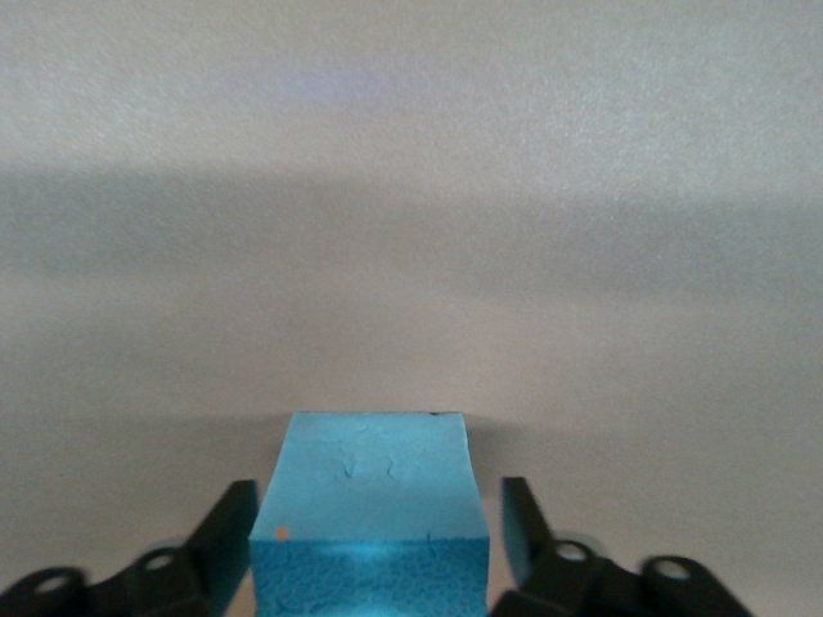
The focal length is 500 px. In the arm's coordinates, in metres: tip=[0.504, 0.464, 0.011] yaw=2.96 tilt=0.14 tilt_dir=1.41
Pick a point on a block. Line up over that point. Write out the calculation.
Block: pixel (369, 526)
Where the gripper would land: (381, 491)
Gap right in the picture ≈ 0.000 m
Gap up in the picture ≈ 0.019 m (measured in the arm's xy plane; from this camera angle, the point appears below the landing spot)
Picture right, in the arm's axes = (cos(yaw), sin(yaw)) = (cos(2.96), sin(2.96)) = (-0.984, 0.181)
Picture up, in the arm's axes = (-sin(yaw), cos(yaw)) = (-0.181, -0.984)
Move = gap right × picture right + gap up × picture up = 0.000 × (-0.984, 0.181) + 0.019 × (-0.181, -0.984) = (-0.003, -0.019) m
Goal = tip + move = (0.504, 0.464) + (-0.003, -0.019) = (0.501, 0.445) m
Distance to move = √((-0.003)² + (-0.019)²) = 0.019 m
Lined up before moving (within 0.02 m)? 0.019 < 0.02, so yes
